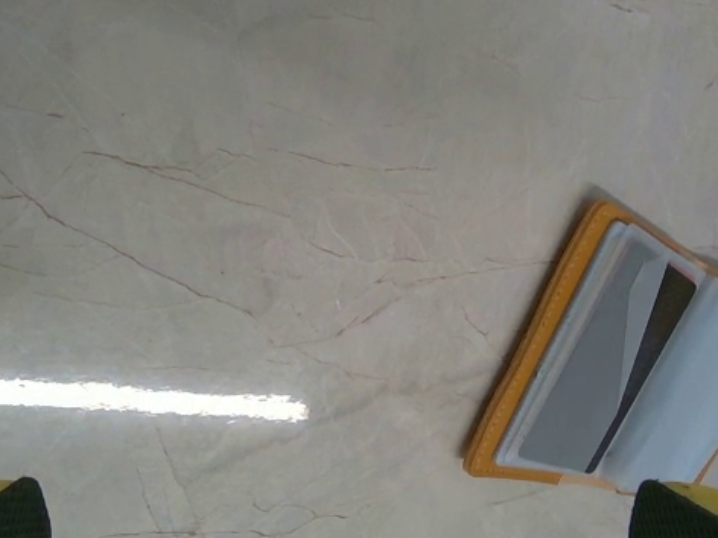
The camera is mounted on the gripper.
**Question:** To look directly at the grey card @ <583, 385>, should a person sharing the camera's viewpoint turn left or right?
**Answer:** right

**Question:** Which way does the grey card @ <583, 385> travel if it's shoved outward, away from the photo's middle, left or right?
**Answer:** right

